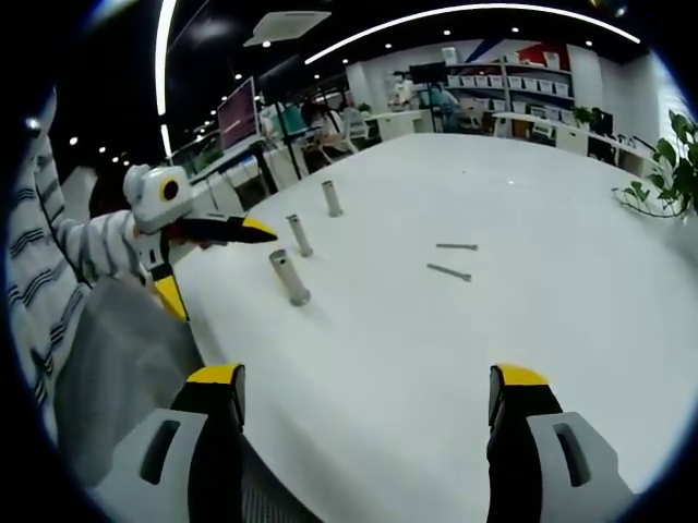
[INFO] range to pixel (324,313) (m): 0.235
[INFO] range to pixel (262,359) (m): 0.203
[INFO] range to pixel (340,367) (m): 0.182
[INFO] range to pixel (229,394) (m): 0.071
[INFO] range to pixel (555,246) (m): 0.223
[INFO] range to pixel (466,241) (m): 0.274
